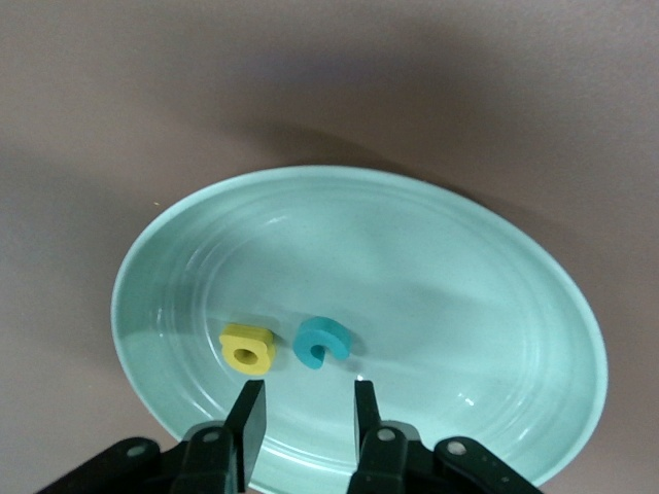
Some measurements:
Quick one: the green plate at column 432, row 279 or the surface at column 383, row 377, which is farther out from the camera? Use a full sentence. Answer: Comparing the green plate at column 432, row 279 and the surface at column 383, row 377, the more distant object is the surface at column 383, row 377.
